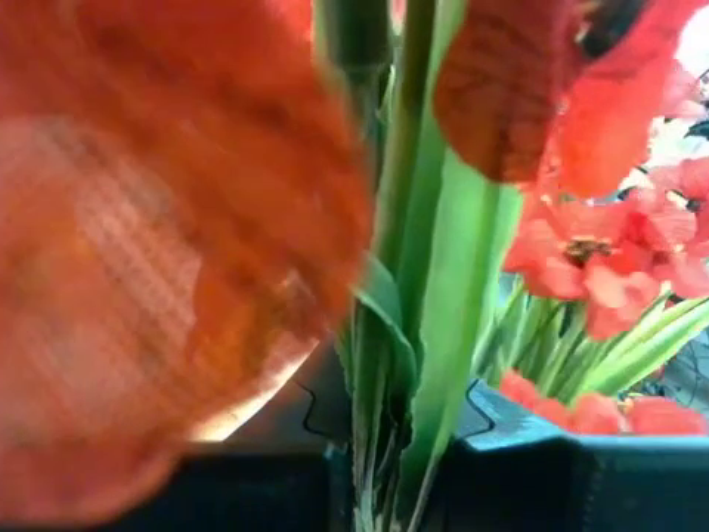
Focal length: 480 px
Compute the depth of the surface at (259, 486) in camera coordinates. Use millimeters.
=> about 34 millimeters
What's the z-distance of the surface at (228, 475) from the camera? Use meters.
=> about 0.033 meters
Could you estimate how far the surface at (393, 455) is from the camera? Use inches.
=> about 3.1 inches
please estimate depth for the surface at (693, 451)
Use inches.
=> about 1.4 inches
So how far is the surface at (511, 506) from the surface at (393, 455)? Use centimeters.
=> about 3.3 centimeters
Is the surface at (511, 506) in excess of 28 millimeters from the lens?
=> yes
